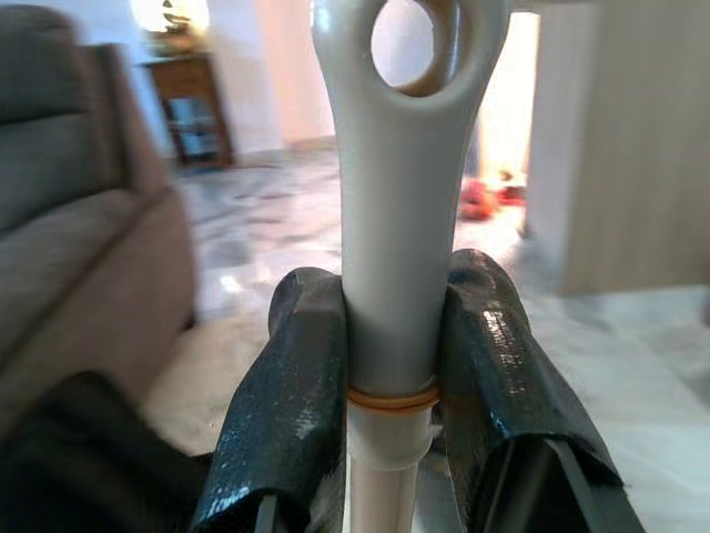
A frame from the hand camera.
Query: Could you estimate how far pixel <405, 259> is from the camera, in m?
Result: That's 0.076 m.
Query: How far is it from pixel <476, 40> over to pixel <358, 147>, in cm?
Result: approx 2.2 cm
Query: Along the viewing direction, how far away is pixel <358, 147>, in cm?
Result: 6.8 cm, roughly.
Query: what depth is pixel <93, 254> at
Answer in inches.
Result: It's about 37.6 in away.
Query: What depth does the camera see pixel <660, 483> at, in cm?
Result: 86.9 cm from the camera.
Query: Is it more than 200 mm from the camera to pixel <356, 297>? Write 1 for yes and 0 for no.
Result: 0
